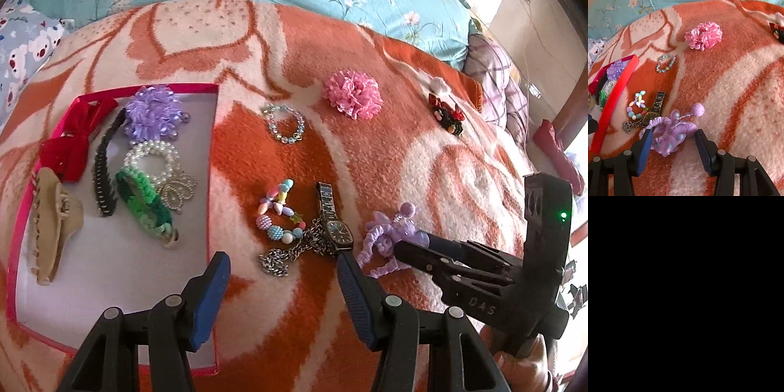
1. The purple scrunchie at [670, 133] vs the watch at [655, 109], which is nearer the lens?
The purple scrunchie
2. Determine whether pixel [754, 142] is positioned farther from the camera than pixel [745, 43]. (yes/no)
No
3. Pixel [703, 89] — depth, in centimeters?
16.7 cm
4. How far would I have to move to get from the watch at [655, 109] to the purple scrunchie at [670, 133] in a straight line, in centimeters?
8.6 cm
